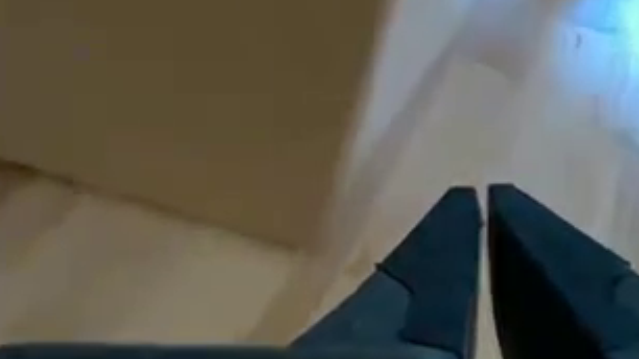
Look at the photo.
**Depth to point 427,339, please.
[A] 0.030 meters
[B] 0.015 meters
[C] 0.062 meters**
C

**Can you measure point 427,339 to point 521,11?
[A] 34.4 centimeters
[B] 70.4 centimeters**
A

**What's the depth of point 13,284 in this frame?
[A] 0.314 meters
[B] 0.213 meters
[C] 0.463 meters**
B

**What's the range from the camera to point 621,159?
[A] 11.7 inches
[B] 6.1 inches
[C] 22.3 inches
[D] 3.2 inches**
A

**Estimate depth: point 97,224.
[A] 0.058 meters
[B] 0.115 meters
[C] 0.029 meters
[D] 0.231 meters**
D

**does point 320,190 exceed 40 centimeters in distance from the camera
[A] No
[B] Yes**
A

